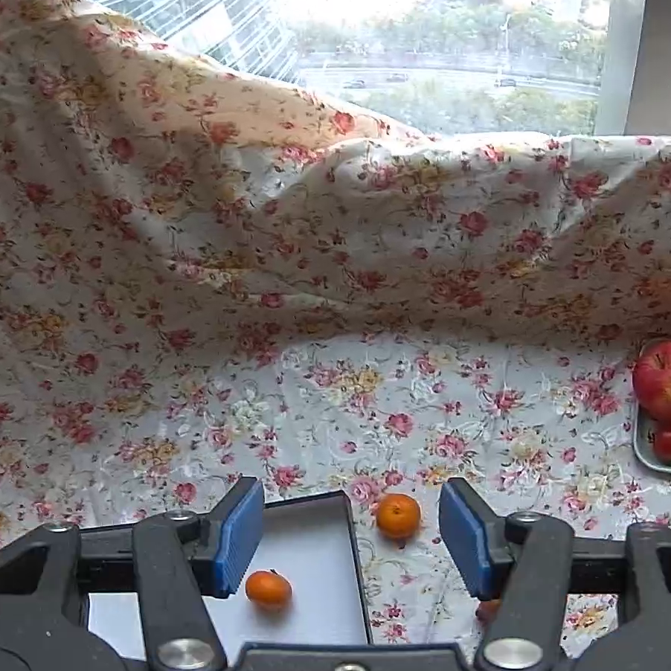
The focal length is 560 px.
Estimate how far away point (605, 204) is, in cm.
44.5
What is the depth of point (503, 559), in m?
0.097
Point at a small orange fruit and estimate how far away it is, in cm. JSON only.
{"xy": [398, 515], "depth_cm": 48.4}
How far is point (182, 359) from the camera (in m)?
0.627
